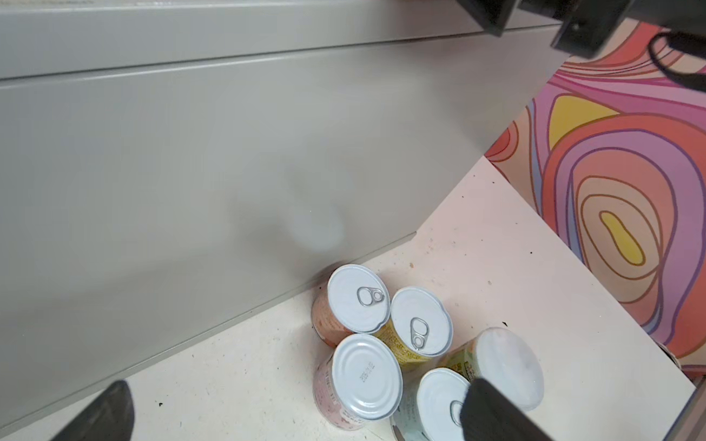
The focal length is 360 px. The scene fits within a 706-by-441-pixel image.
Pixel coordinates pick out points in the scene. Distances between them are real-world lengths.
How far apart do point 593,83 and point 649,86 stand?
72 millimetres

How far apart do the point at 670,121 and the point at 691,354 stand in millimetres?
349

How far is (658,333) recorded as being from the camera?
2.302ft

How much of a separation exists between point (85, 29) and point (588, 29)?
0.498 ft

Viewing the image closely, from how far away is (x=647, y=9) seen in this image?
13.8cm

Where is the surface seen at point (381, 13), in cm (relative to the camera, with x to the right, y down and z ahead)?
(1.2, -8.8, 16.2)

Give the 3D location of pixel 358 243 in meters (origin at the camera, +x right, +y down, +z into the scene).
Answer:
(0.003, 0.024, 0.438)

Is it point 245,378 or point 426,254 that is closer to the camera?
point 245,378

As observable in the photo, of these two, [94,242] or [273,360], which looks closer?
[94,242]

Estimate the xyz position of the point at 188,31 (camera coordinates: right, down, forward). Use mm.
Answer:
(-56, -60, 112)

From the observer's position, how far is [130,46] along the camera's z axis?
104mm

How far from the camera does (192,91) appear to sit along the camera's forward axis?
5.19 inches

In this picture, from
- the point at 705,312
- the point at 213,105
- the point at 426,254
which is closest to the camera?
the point at 213,105

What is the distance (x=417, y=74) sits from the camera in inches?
8.70

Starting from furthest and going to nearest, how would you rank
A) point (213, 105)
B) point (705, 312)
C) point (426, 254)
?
point (705, 312), point (426, 254), point (213, 105)

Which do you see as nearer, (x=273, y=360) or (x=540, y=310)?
(x=273, y=360)

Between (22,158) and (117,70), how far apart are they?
4.6 centimetres

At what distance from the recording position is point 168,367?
356 millimetres

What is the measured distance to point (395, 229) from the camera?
0.487 metres

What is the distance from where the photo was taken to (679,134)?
60.0 centimetres

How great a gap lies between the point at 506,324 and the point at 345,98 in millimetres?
462

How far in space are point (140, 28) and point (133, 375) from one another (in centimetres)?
34.6

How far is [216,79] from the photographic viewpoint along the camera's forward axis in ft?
0.440
